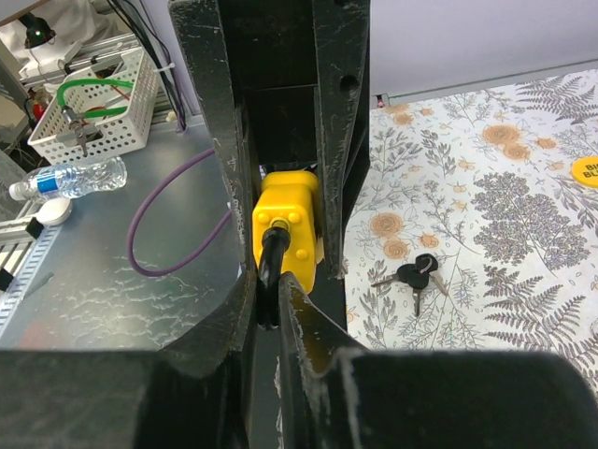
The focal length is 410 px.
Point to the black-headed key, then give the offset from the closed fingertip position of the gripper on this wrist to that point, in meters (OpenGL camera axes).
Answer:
(271, 246), offset (0.001, 0.012, 0.001)

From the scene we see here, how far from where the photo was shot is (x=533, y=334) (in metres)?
0.386

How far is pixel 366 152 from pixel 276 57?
68mm

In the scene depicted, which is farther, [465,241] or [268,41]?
[465,241]

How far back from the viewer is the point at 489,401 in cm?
3.2

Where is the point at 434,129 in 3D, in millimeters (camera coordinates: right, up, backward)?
(200, 141, -615)

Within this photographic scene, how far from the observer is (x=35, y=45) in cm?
112.7

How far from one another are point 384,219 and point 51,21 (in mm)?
1207

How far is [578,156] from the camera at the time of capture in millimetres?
519

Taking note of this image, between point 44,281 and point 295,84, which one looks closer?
point 295,84

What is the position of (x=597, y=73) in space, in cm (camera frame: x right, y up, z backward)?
(43.6, 22.1, -62.2)

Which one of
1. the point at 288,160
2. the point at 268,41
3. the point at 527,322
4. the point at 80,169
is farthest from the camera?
the point at 80,169

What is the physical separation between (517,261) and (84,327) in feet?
1.695

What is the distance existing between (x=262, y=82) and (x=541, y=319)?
353mm

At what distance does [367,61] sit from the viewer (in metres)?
0.176

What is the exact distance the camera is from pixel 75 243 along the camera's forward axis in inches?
24.11

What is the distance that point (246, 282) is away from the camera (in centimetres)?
12.7

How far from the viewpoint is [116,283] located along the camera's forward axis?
1.757 feet
